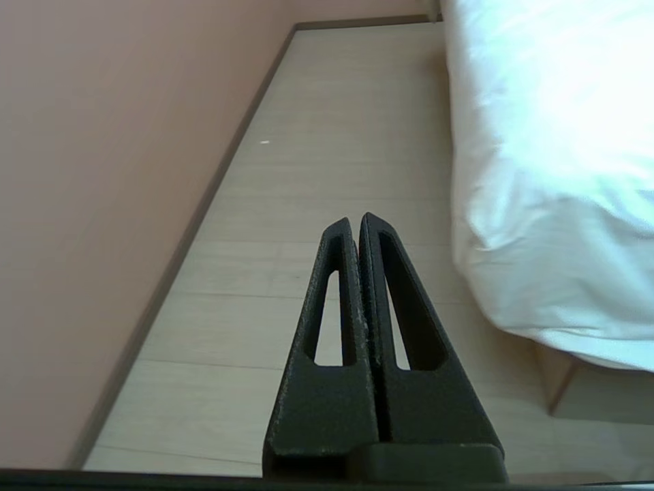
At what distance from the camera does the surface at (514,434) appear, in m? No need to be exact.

roughly 0.80 meters

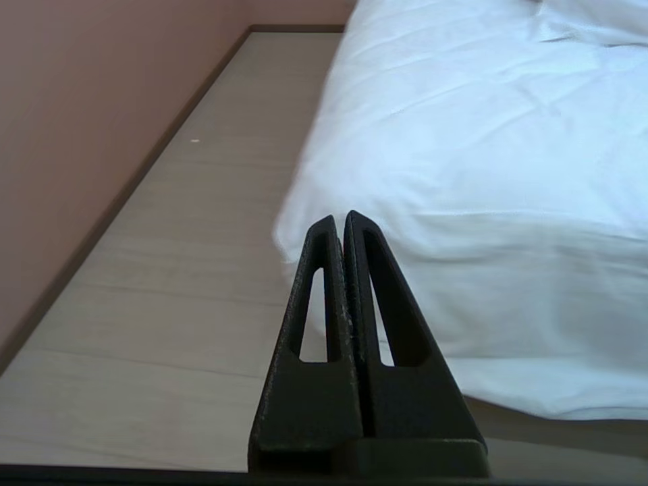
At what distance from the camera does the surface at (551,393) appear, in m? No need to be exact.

roughly 0.55 meters

